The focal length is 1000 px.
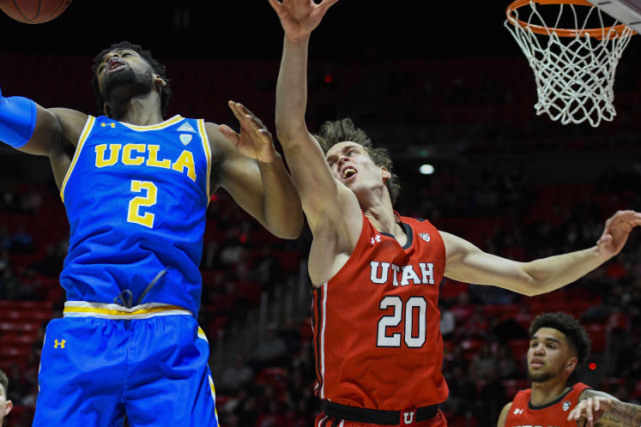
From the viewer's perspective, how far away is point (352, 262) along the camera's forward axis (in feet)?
13.1

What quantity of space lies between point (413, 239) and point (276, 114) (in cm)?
87

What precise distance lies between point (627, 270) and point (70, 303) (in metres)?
12.4

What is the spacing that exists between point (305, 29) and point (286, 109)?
30cm

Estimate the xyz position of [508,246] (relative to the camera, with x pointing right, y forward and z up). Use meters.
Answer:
(3.03, 16.14, -0.53)

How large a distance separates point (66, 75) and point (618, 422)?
59.6 feet

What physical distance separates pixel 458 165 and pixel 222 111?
544cm

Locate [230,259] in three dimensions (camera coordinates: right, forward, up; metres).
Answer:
(-1.57, 17.51, -0.80)

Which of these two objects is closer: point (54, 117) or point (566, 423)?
point (54, 117)

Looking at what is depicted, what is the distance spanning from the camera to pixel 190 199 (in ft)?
12.0

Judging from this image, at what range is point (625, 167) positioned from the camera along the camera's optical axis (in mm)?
17710

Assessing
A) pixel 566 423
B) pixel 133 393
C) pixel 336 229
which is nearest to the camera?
pixel 133 393

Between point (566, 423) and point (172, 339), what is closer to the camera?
point (172, 339)

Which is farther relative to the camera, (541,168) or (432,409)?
(541,168)

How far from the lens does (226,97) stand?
21791 mm

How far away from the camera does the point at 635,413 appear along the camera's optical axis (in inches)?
226

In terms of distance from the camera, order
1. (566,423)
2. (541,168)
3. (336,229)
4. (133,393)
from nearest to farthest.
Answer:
(133,393) → (336,229) → (566,423) → (541,168)

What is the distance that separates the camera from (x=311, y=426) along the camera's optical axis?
1226 centimetres

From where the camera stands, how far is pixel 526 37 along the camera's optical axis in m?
6.38

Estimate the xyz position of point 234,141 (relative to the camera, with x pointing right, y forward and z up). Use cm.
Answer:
(-31, 366, 26)

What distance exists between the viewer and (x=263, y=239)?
18.6 metres

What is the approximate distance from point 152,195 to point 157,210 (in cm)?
7

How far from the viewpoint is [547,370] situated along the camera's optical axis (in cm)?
597
